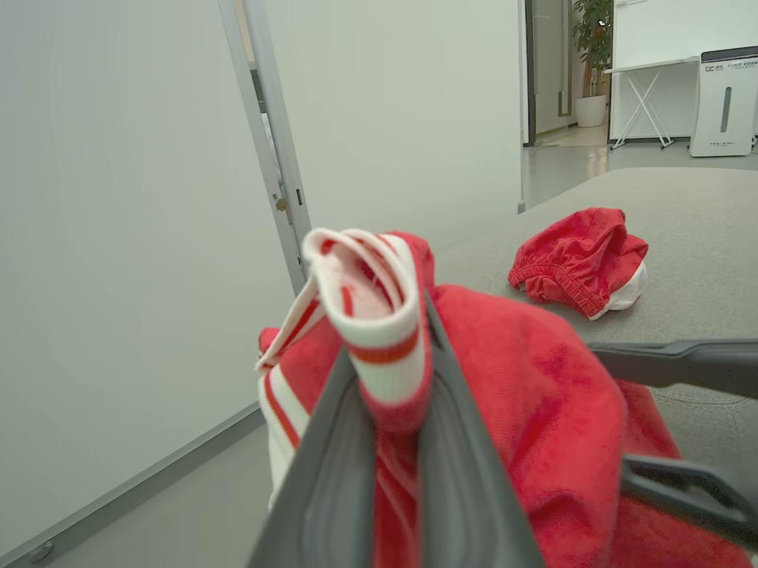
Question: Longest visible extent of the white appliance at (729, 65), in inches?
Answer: 27.3 in

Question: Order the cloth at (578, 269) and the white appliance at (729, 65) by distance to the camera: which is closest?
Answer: the cloth

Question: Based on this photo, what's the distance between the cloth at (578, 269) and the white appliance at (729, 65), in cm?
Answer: 315.0 cm

